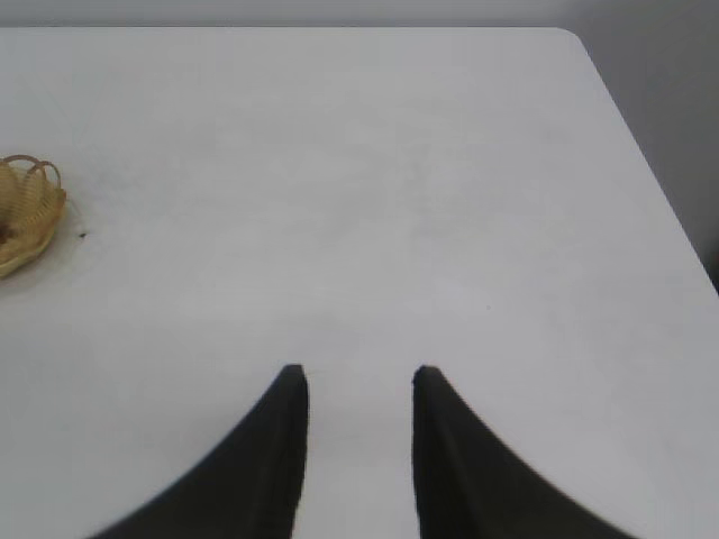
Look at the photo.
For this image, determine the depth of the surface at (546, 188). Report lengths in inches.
Its depth is about 19.7 inches.

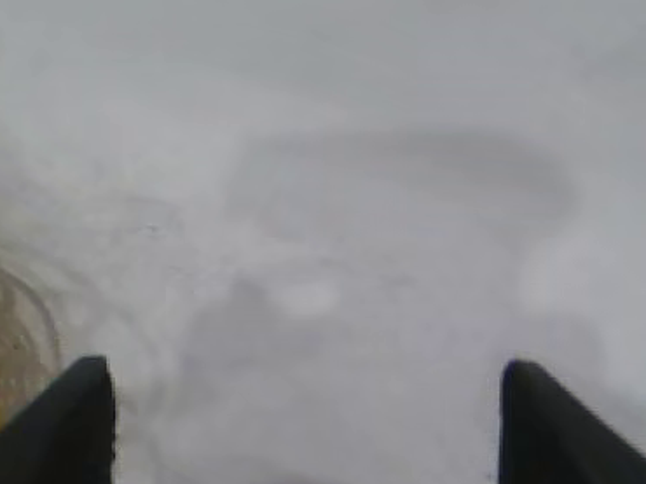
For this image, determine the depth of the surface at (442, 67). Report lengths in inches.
Its depth is about 8.8 inches.

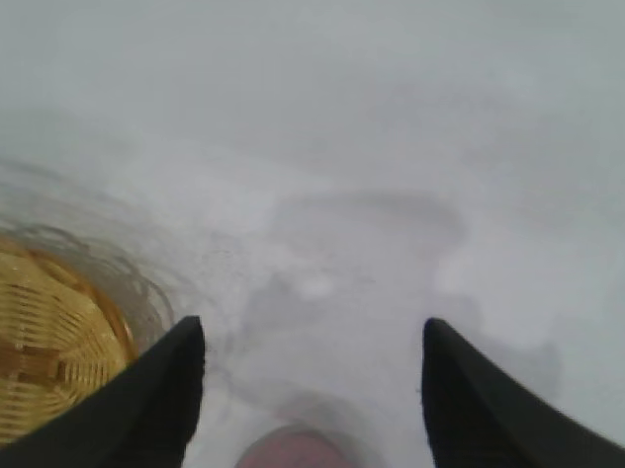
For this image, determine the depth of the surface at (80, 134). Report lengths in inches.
Its depth is about 9.7 inches.

